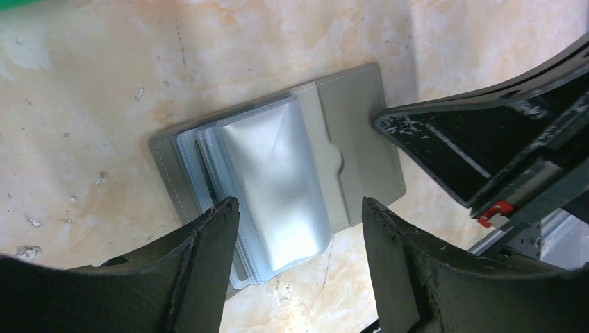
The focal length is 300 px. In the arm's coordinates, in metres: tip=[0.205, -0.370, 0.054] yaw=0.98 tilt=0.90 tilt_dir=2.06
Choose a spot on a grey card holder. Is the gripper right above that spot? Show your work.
Grey card holder: at (338, 100)
Going straight down, the gripper lands at: (281, 198)
Error right in the picture ≈ 0.053 m
Error up in the picture ≈ 0.058 m
Picture right, in the arm's axes = (cos(yaw), sin(yaw)) = (cos(0.98), sin(0.98)) = (0.557, 0.830)
Picture up, in the arm's axes = (-sin(yaw), cos(yaw)) = (-0.830, 0.557)
Move = error right * picture right + error up * picture up = 0.053 * (0.557, 0.830) + 0.058 * (-0.830, 0.557) = (-0.019, 0.076) m
New position = tip + move = (0.205, -0.370) + (-0.019, 0.076) = (0.186, -0.294) m
Length of the move = sqrt((-0.019)^2 + 0.076^2) = 0.078 m
Lined up (within 0.02 m)? 0.078 >= 0.02, so no
